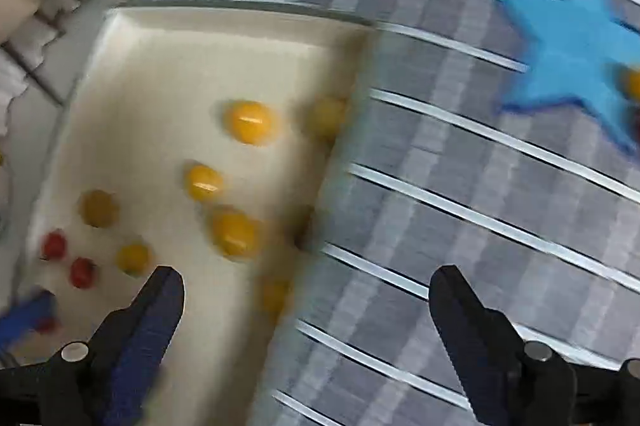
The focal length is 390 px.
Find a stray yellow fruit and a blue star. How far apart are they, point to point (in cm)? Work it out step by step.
Stray yellow fruit: at (249, 119), depth: about 20.6 cm
Blue star: at (577, 53), depth: about 17.6 cm
Difference in the image plane: about 18.8 cm
Depth difference = 20.6 - 17.6 = 3.0 cm
Straight-line distance = sqrt(difference in the image plane^2 + depth difference^2) = sqrt(18.8^2 + 3.0^2) = 19.0 cm
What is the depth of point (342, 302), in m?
0.19
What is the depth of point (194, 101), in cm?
24.4
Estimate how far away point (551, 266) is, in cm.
16.0
